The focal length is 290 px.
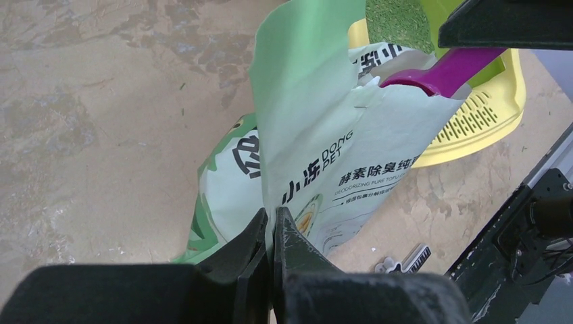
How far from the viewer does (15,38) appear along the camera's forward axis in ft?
1.075

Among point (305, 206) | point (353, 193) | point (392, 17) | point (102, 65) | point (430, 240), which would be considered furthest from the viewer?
point (392, 17)

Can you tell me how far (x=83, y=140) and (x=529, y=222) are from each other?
0.631m

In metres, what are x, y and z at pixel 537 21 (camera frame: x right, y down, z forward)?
(0.123, -0.072, 0.144)

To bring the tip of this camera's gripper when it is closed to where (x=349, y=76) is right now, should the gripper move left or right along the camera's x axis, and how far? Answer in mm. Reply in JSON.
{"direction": "right", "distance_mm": 39}

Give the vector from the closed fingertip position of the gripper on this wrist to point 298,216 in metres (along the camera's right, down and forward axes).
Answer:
(0.012, 0.005, 0.020)

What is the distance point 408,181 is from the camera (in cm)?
42.4

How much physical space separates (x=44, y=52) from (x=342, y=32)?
37.2 centimetres

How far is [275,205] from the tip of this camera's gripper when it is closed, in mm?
14

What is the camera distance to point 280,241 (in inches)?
3.74

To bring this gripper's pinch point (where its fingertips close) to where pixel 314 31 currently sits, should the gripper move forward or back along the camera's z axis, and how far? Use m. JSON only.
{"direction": "back", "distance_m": 0.027}

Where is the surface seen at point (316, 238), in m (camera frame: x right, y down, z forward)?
(0.021, 0.060, 0.237)

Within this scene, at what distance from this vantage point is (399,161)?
0.704 feet

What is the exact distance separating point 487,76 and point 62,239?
22.46 inches

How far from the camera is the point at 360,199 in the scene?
23.9cm

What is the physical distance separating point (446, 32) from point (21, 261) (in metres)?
0.414

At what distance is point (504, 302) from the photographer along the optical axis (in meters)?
0.411

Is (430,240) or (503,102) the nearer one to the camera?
(503,102)

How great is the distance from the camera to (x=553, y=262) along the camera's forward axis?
0.448 m

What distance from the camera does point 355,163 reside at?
0.665 feet

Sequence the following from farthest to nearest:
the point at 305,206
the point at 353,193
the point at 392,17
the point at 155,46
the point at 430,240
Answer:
1. the point at 392,17
2. the point at 430,240
3. the point at 155,46
4. the point at 353,193
5. the point at 305,206

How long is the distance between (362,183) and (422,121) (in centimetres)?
6.2

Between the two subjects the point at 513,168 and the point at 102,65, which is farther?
the point at 513,168

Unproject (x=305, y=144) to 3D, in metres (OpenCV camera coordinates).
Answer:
(0.007, -0.010, 0.143)

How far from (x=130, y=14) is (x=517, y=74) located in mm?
506

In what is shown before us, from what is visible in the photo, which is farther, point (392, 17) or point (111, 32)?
point (392, 17)

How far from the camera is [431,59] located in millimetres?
214
